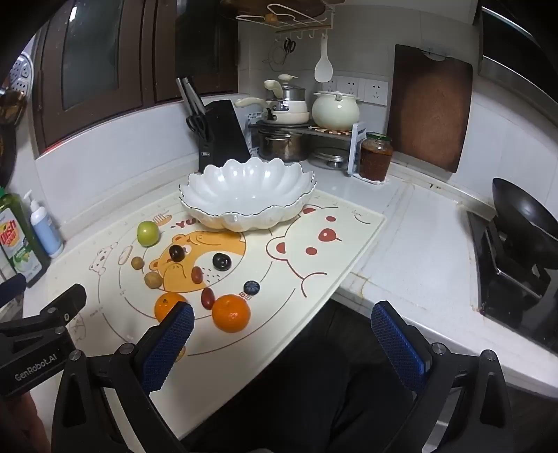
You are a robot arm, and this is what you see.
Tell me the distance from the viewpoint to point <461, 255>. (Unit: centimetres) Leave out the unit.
34.8
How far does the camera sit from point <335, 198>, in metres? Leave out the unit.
0.516
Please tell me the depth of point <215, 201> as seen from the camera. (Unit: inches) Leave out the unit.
18.7
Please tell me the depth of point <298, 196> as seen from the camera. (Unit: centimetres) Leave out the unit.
46.5
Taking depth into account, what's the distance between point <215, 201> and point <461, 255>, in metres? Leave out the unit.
0.573
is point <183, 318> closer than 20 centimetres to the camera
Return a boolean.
true
